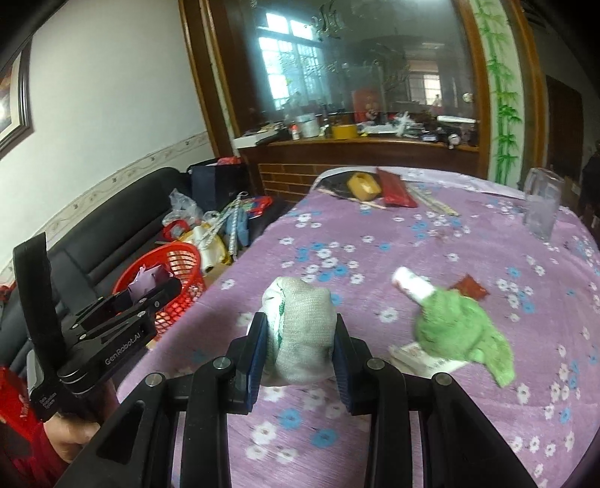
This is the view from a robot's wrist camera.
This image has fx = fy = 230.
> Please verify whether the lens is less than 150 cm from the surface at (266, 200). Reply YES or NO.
YES.
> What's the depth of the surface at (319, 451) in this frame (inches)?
Roughly 6.1 in from the viewpoint.
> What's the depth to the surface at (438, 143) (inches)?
Looks like 24.6 in.
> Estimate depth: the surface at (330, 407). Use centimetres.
Estimated at 19.2 cm.
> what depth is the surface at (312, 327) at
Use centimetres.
It's roughly 10.3 cm from the lens.
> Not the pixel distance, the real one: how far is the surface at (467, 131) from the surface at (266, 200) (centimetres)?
I get 97.4 cm.
